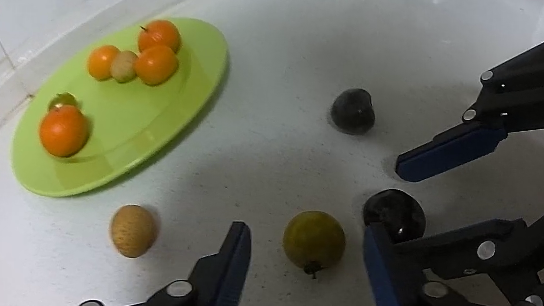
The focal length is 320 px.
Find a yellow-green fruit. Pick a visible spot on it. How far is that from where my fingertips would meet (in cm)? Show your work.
Where the fingertips would meet: at (306, 232), depth ~ 13.1 cm
Yellow-green fruit: at (313, 239), depth ~ 13.0 cm
Forward = object depth - fingertip depth = 13.0 - 13.1 = -0.1 cm
Right of the fingertips ~ 0.3 cm
Down from the fingertips ~ 0.3 cm
Straight-line distance = sqrt(forward**2 + right**2 + down**2) = sqrt((-0.1)**2 + 0.3**2 + 0.3**2) = 0.4 cm
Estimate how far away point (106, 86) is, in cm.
24.7
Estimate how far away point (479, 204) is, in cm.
15.8
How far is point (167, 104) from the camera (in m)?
0.22
